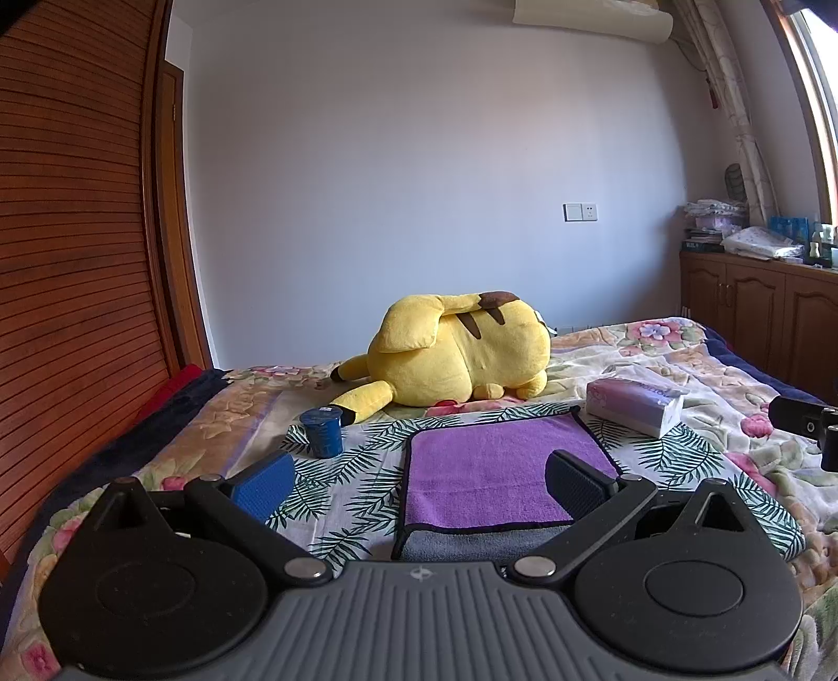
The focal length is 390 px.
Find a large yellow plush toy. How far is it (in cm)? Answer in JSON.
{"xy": [434, 348], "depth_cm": 78.6}
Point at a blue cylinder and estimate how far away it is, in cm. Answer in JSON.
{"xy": [321, 421], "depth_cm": 58.5}
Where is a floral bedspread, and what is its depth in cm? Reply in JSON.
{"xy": [245, 421], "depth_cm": 74.0}
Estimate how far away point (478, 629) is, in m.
0.046
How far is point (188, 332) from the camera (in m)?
1.690
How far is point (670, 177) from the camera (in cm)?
160.1
